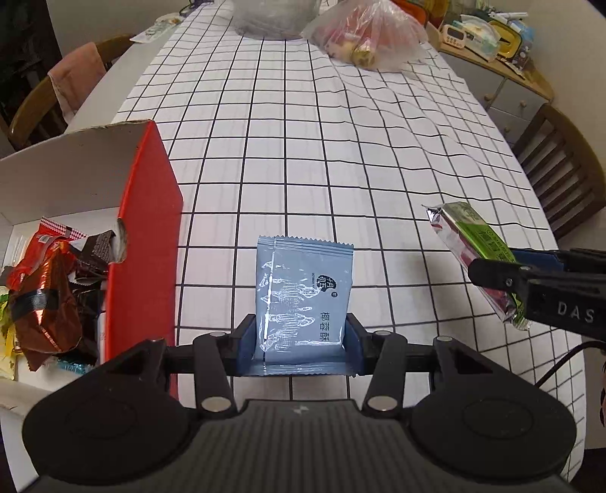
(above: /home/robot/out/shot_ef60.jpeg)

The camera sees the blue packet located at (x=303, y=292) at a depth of 15.0 centimeters.
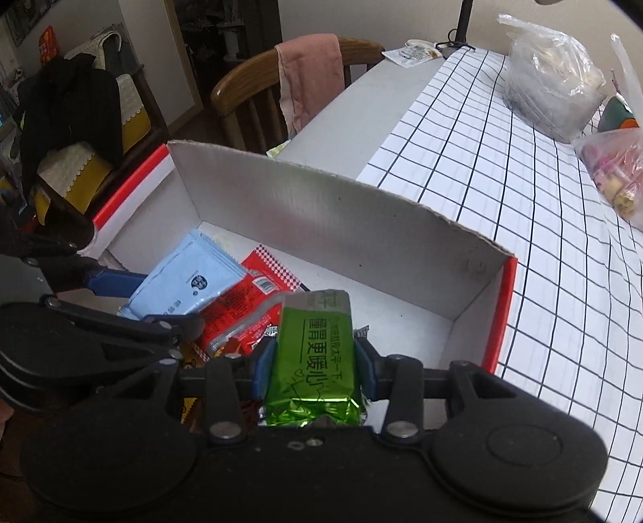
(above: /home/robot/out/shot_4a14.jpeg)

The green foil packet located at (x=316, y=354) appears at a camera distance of 13.3 centimeters.
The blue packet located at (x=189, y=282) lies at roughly 18.6 centimeters from the camera.
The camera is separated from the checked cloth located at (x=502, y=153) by 35.5 centimeters.
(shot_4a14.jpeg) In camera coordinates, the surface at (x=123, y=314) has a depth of 16.9 centimeters.
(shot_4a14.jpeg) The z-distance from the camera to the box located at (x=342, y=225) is 21.4 centimeters.
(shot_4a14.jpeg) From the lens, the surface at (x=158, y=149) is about 21.4 centimeters away.
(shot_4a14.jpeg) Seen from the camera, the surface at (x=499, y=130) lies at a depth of 38.4 centimeters.
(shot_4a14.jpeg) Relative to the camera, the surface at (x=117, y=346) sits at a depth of 9.5 centimeters.
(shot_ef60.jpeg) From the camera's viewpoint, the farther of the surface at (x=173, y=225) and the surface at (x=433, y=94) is the surface at (x=433, y=94).
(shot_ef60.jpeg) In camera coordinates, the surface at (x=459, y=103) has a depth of 44.2 centimeters.
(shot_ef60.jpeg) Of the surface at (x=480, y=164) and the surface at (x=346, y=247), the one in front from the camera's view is the surface at (x=346, y=247).
